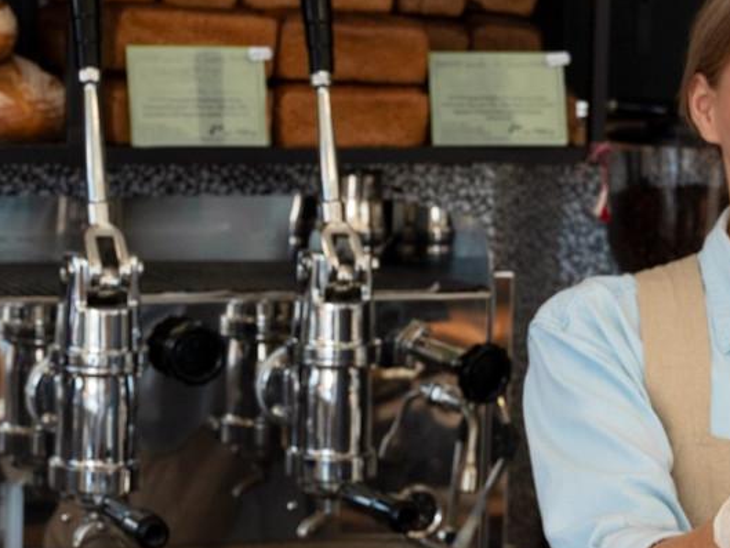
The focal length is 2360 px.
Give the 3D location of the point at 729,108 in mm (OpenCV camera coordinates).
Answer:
(287, -131, 1847)

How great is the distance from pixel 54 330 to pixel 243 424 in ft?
0.73

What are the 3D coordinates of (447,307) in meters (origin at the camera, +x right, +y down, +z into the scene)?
(0.08, 0.03, 2.28)

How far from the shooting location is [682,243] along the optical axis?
2.50 metres

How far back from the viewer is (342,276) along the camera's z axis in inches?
83.7

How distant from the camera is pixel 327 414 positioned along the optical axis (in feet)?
7.03

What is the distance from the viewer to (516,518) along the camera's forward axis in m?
2.81

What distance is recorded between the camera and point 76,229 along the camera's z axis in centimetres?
242

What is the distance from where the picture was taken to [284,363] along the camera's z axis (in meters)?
2.18

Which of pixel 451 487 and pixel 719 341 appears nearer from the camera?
pixel 719 341

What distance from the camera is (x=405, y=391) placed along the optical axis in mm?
2293

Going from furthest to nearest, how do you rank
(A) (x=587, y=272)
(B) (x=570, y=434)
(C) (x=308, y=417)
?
1. (A) (x=587, y=272)
2. (C) (x=308, y=417)
3. (B) (x=570, y=434)

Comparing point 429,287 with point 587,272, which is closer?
point 429,287

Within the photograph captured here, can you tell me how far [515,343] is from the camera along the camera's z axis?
108 inches

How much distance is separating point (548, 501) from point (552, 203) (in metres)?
1.09

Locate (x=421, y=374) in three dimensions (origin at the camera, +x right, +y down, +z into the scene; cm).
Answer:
(5, 10, 229)

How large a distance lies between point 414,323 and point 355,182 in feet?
0.79

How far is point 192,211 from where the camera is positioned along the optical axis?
246cm

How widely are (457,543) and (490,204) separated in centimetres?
56

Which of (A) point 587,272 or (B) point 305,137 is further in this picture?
(A) point 587,272

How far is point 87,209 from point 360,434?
1.13ft

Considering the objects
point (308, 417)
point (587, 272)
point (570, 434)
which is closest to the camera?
point (570, 434)

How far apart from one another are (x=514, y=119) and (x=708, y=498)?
0.72 metres
